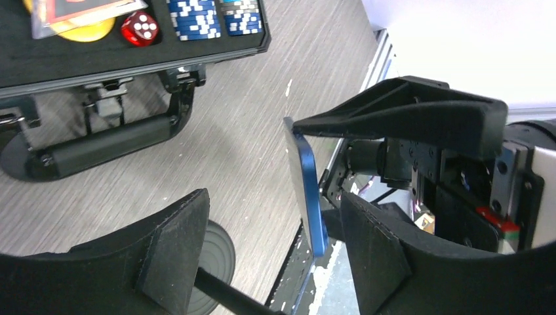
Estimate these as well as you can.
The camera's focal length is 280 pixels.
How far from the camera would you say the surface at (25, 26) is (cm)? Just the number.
16.3

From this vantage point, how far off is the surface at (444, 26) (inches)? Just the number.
22.0

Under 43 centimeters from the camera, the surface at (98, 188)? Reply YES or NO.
YES.

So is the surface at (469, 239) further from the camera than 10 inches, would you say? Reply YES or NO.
NO.

